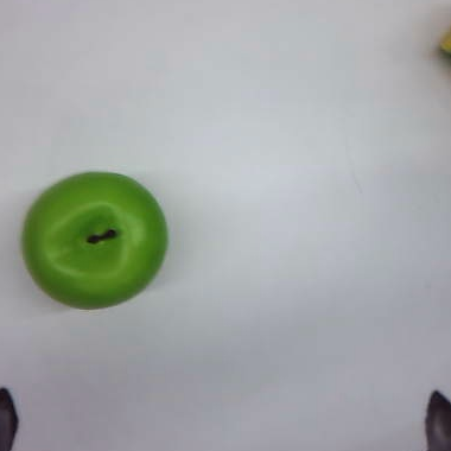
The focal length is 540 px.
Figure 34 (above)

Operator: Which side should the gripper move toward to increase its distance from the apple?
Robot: right
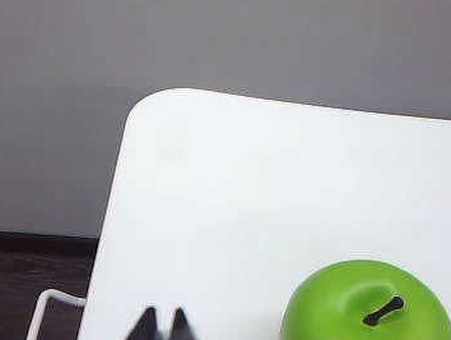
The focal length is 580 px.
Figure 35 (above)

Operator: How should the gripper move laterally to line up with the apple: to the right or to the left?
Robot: right
